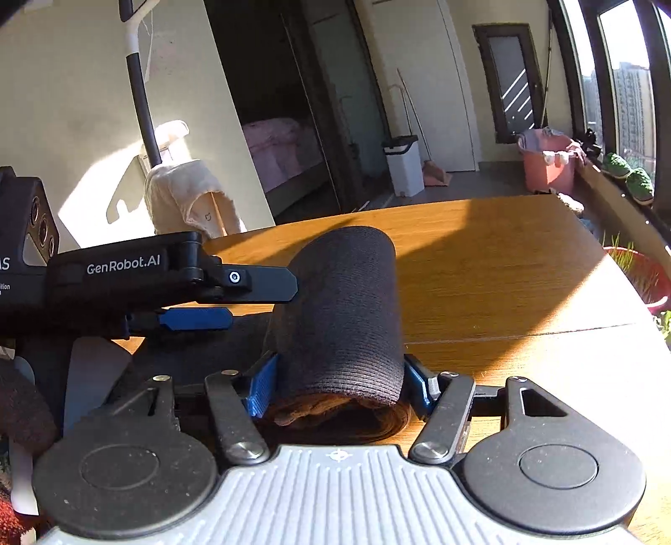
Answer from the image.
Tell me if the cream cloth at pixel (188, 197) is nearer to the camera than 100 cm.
Yes.
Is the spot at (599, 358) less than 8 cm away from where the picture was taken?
No.
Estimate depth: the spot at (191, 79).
73.8 cm.
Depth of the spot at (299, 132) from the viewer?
217.0 cm.
